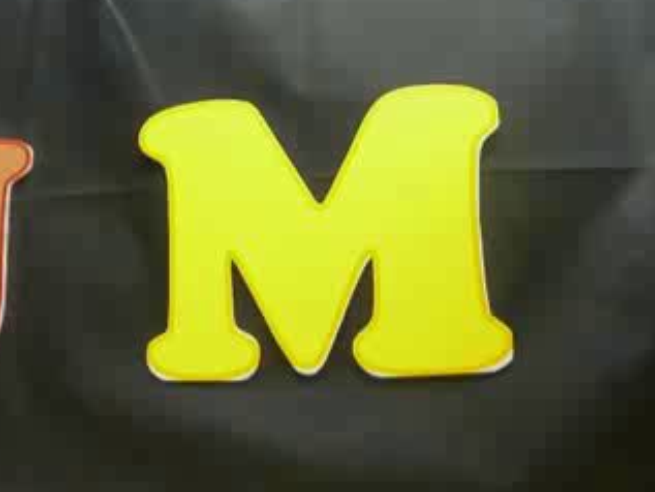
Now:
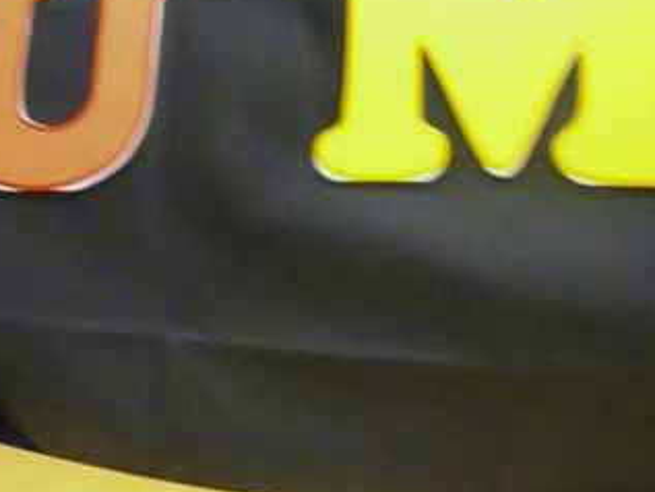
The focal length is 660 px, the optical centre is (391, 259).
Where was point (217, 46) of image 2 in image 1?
[60, 244]
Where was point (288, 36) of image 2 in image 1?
[120, 238]
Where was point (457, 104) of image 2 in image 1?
[265, 311]
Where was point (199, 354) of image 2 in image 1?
out of view
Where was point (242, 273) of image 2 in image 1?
[93, 455]
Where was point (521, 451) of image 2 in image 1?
out of view
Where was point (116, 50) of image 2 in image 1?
out of view
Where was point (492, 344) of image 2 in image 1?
out of view
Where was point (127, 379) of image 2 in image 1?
out of view
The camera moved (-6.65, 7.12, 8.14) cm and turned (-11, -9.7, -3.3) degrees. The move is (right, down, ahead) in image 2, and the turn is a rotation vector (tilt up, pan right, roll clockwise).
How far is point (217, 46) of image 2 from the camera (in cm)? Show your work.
Match in image 1: (60, 244)
Lens distortion: too large to triangulate
Depth by eye ≈ 55.3 cm
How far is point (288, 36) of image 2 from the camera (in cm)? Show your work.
Match in image 1: (120, 238)
Lens distortion: too large to triangulate
Depth by eye ≈ 54.0 cm
